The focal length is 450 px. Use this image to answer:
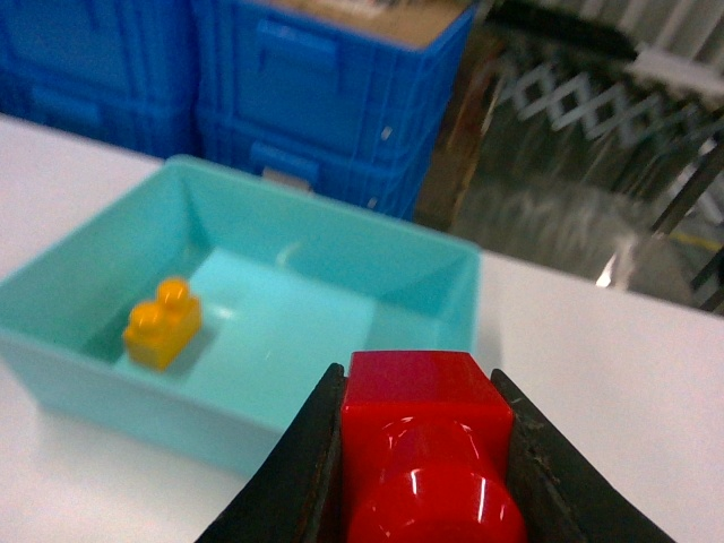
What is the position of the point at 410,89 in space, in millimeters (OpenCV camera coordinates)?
(50, -233, 548)

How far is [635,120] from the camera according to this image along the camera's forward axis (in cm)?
133.2

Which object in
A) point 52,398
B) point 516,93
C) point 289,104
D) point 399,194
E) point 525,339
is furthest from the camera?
point 516,93

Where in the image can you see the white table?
(612,373)

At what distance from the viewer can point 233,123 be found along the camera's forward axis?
0.643 metres

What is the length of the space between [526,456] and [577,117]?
149.9 cm

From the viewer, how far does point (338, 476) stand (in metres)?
0.074

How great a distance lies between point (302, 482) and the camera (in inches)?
2.62

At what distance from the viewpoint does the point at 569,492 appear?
2.61 inches

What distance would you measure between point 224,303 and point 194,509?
0.192 metres

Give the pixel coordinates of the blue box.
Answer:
(338, 242)

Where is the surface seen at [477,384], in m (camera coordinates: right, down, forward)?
(0.021, 0.020, 0.089)

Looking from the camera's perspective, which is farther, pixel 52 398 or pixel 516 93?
pixel 516 93

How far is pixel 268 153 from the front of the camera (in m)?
0.639

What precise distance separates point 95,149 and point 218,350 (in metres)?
0.393

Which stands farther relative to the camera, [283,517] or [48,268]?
[48,268]

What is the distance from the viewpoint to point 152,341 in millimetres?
351

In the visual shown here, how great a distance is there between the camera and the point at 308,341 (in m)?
0.435

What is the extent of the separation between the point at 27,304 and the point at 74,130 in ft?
1.569
